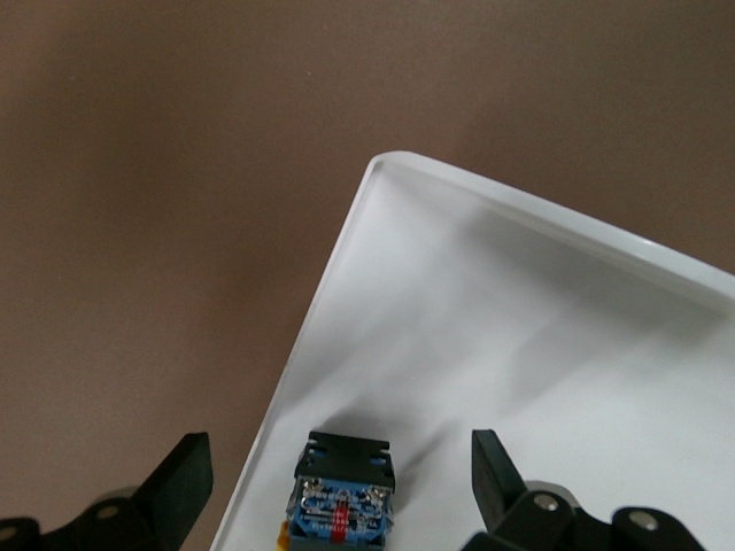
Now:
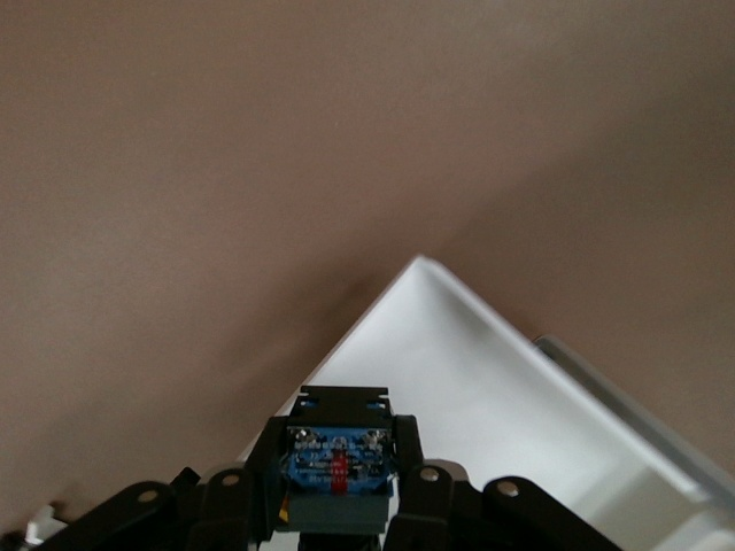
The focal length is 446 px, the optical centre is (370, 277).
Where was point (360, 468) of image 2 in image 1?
moved
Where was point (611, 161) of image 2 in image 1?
[689, 18]
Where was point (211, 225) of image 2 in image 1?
[192, 249]
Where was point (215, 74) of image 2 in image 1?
[146, 58]
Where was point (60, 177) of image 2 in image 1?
[1, 239]
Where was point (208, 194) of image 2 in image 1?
[178, 211]
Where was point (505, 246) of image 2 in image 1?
[572, 174]
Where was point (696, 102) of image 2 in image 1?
out of view
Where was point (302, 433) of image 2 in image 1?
moved
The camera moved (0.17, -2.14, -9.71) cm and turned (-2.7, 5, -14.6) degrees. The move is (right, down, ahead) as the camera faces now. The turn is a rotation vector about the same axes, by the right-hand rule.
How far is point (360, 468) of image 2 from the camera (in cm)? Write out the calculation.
Match in image 1: it moved, so can't triangulate
Depth ≈ 13.5 cm
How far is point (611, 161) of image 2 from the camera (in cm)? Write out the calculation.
Match in image 1: (689, 18)
Lens distortion: small
With the camera's turn undone = (689, 18) rotated by (2.7, -5, 14.6) degrees = (694, 88)
Disparity in x = 694 - 611 = 83 px
Pixels from centre = 694 - 370 = 324 px
Depth = (focal length * move right - pixels from centre * move ahead) / disparity = (446 * 0.17 - 324 * (-9.71)) / 83 = (75.82 - (-3146.04)) / 83 = 3221.86 / 83 = 38.8 cm
